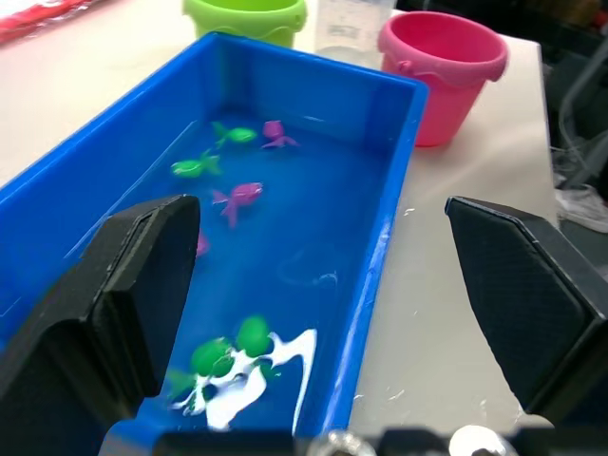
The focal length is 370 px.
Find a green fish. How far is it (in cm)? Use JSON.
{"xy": [188, 168], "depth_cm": 28.8}
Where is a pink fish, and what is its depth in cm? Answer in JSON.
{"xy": [273, 130], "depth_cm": 32.9}
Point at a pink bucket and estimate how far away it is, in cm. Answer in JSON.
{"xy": [457, 64], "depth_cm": 29.5}
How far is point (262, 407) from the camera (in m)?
0.19
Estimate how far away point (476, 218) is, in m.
0.09
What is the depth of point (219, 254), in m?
0.24
